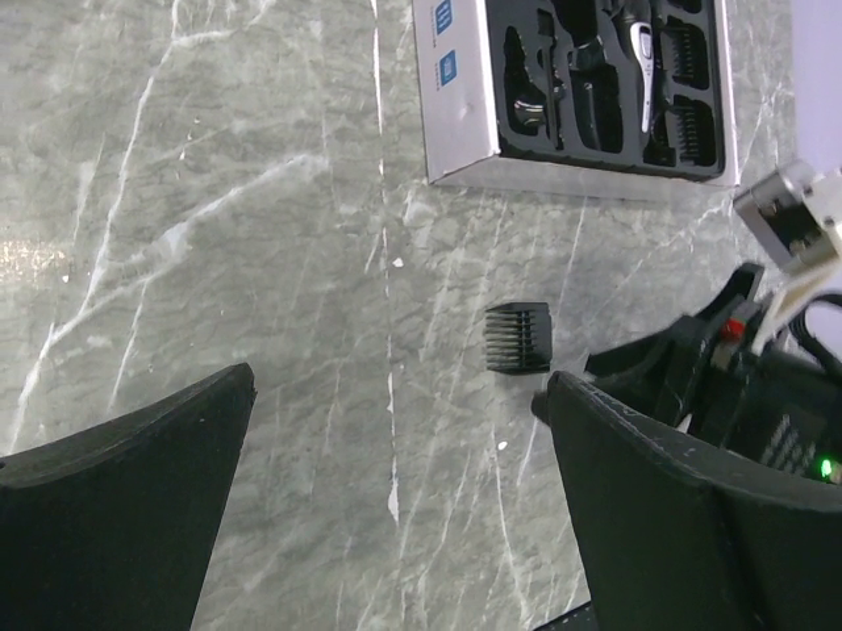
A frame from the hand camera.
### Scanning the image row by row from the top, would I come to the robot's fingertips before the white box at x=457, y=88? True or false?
false

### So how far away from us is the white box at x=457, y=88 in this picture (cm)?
approximately 28.5 centimetres

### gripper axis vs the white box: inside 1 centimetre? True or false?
false

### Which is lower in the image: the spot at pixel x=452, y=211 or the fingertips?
the fingertips

